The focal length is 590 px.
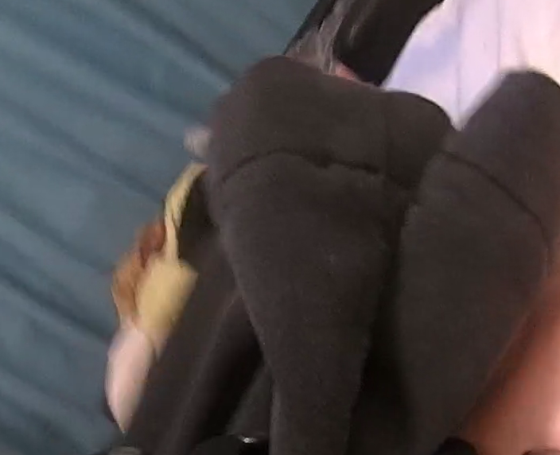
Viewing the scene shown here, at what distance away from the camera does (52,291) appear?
128.2cm

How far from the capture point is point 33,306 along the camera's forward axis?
1.270 metres

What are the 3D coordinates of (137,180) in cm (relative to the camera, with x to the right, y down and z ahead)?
(-32.5, -10.9, 131.7)

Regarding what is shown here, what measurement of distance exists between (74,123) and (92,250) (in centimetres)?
29.1

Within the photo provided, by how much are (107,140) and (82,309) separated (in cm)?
38.7

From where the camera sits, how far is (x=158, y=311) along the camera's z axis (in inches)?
37.38

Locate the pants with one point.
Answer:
(371,232)

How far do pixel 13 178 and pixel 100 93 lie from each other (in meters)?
0.275

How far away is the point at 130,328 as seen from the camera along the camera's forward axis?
111.1cm

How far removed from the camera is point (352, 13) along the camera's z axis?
27.57 inches

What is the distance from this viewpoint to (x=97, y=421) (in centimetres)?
131.2

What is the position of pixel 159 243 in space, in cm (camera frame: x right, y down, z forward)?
(-25.1, 3.0, 121.3)

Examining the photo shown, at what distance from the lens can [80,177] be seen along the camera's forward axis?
1288 mm

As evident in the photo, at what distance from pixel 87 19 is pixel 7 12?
20.0 centimetres

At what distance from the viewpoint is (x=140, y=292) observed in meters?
1.034
